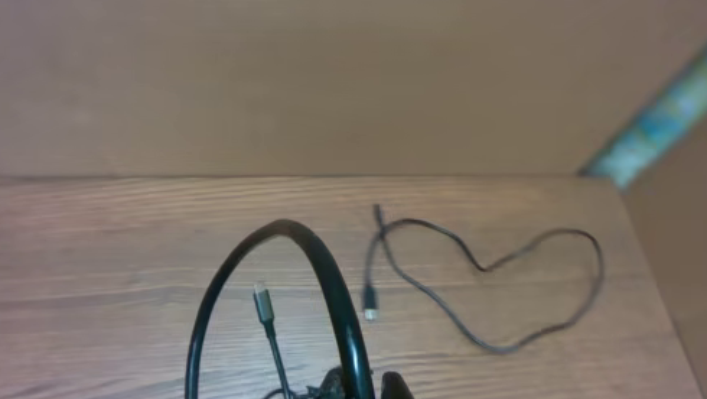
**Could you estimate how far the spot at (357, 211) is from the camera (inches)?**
Close to 25.3 in.

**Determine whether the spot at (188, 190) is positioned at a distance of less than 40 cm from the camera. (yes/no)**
no

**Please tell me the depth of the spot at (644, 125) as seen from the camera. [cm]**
63.8 cm, roughly.

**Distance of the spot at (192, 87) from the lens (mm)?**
About 510 mm from the camera.

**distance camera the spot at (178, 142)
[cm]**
I'd estimate 58.0 cm.

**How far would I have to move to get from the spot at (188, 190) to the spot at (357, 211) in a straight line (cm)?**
Roughly 22.5 cm.

